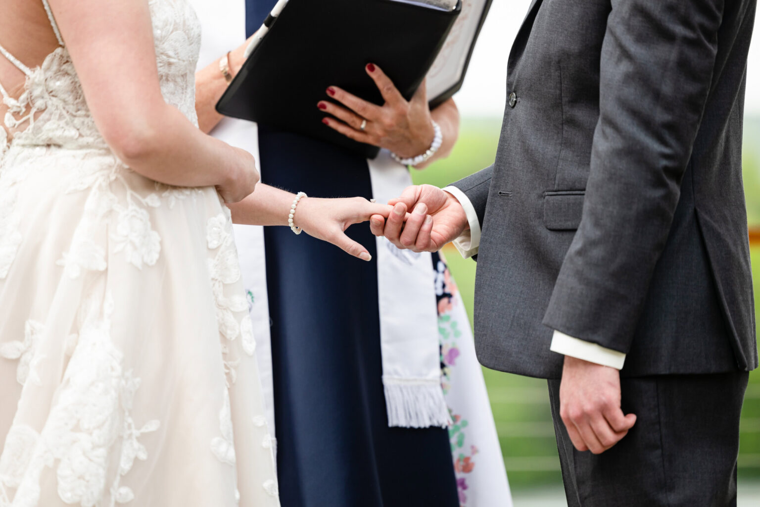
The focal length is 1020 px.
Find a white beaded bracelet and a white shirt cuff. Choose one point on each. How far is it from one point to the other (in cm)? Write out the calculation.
White beaded bracelet: at (426, 153), depth ≈ 149.5 cm
White shirt cuff: at (587, 350), depth ≈ 97.6 cm
Gap across the image ≈ 27.2 cm
Depth gap = 149.5 - 97.6 = 51.9 cm
Total distance = sqrt(gap across the image^2 + depth gap^2) = sqrt(27.2^2 + 51.9^2) = 58.6 cm
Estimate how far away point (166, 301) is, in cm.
100.1
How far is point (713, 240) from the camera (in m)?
1.002
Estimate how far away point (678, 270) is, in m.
1.005
